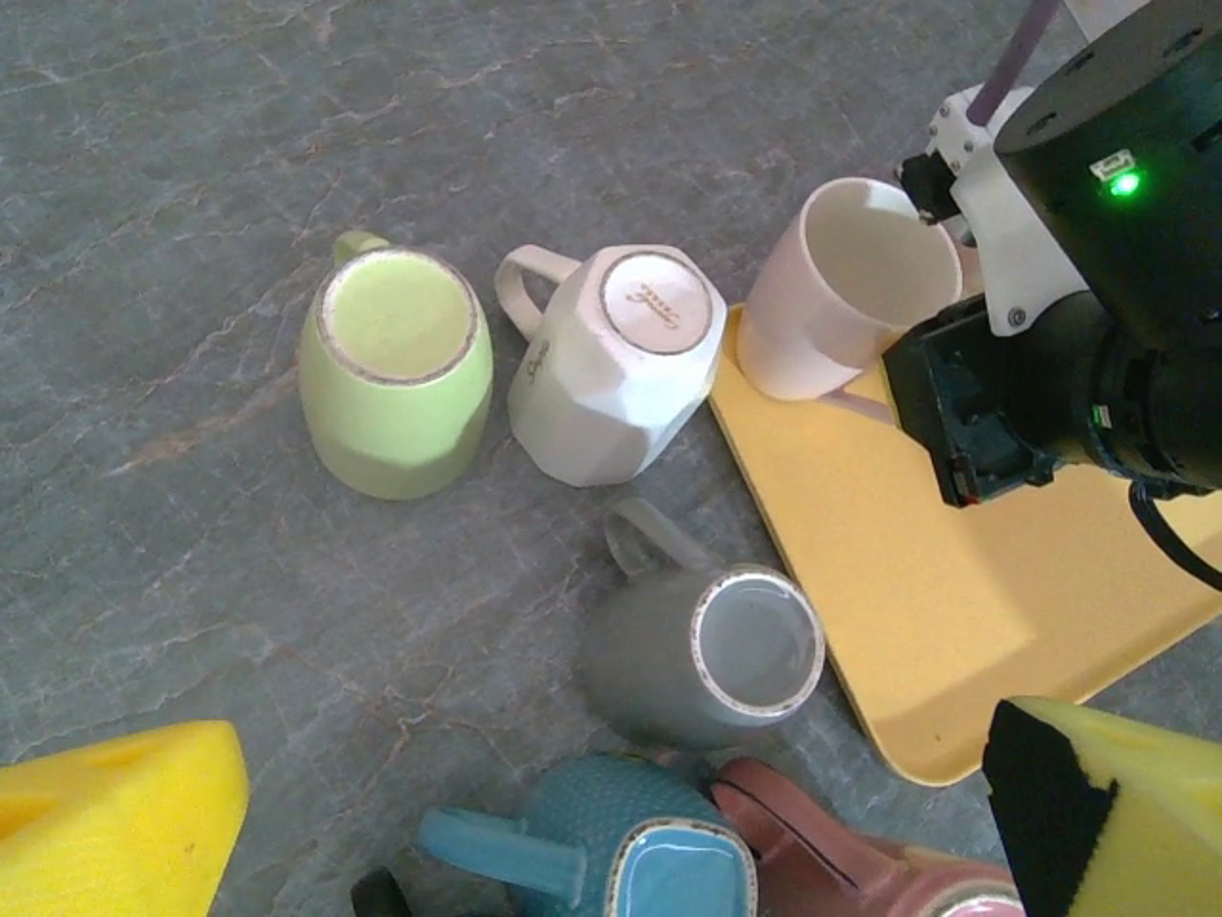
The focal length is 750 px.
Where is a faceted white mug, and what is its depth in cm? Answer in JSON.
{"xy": [611, 356], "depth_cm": 28.1}
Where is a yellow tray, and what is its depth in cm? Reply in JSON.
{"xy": [991, 595], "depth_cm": 41.7}
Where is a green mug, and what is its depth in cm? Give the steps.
Location: (392, 373)
Edges: (299, 344), (489, 404)
Span in pixels = √((489 - 299)² + (404 - 344)²) = 199 px
Real span ≈ 7.4 cm
Depth = focal length × real span / span in pixels = 750 × 7.4 / 199 = 27.9 cm
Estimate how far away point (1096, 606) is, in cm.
43.2
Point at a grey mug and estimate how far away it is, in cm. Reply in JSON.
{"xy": [707, 661], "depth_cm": 26.0}
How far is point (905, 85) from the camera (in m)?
0.538
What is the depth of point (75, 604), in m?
0.305
